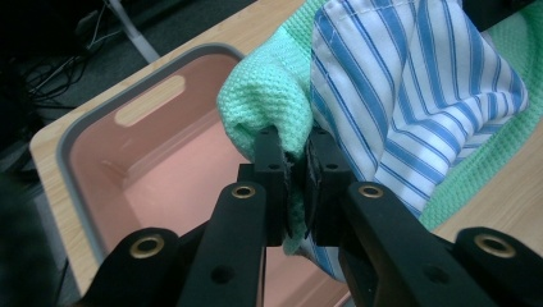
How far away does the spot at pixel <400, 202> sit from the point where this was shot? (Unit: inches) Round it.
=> 3 inches
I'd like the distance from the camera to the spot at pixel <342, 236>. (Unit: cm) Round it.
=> 8 centimeters
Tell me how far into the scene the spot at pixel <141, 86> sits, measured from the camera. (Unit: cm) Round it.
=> 28 centimeters
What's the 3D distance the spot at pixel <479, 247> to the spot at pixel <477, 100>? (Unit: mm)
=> 75 millimeters
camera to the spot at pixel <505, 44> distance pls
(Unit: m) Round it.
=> 0.15 meters
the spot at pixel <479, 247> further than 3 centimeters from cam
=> yep
